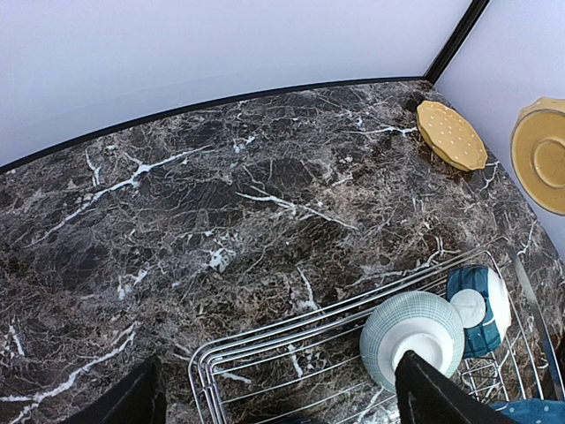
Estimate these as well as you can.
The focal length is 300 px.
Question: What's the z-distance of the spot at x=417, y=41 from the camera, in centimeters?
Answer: Approx. 60.4 cm.

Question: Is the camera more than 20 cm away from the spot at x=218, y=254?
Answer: Yes.

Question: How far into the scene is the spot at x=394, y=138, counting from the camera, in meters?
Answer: Approx. 0.527 m.

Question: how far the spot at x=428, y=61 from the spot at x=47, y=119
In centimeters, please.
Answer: Approx. 88.8 cm.

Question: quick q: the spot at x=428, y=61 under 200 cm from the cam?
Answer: Yes.

